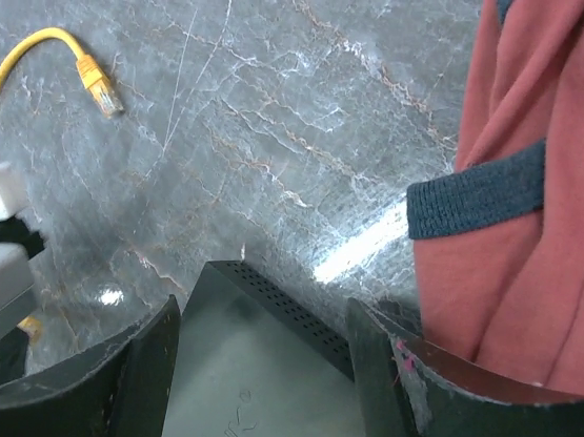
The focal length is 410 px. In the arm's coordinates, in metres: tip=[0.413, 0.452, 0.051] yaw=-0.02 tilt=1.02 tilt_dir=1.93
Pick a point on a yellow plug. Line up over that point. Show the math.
Yellow plug: at (94, 79)
Spot straight below the gripper: (283, 307)
Error right in the image ~ -0.132 m
Error up in the image ~ 0.129 m
Image right, in the arm's axes = (cos(yaw), sin(yaw)) = (cos(-0.02), sin(-0.02)) = (1.000, -0.020)
Image up, in the arm's axes = (-sin(yaw), cos(yaw)) = (0.020, 1.000)
Move = error right * image right + error up * image up = -0.132 * (1.000, -0.020) + 0.129 * (0.020, 1.000) = (-0.129, 0.132) m
Goal = tip + move = (0.413, 0.452) + (-0.129, 0.132) = (0.284, 0.584) m
Length of the move = sqrt((-0.129)**2 + 0.132**2) = 0.185 m
Already lined up (within 0.02 m)? 0.185 >= 0.02, so no
